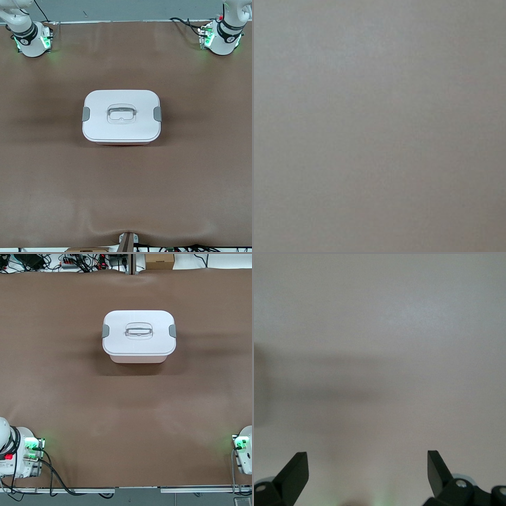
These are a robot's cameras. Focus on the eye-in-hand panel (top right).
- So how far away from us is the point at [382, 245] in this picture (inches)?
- The point at [382, 245] lies at roughly 25.5 in from the camera.
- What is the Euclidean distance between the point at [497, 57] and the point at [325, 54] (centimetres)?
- Going straight from the point at [497, 57] to the point at [325, 54] covers 22.7 cm.
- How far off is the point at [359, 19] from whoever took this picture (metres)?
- The camera is separated from the point at [359, 19] by 0.623 m.
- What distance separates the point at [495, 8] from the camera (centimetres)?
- Looking through the camera, the point at [495, 8] is about 58.7 cm away.
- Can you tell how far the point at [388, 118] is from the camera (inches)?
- In camera coordinates, the point at [388, 118] has a depth of 24.7 in.
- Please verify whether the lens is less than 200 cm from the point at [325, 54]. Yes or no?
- Yes.
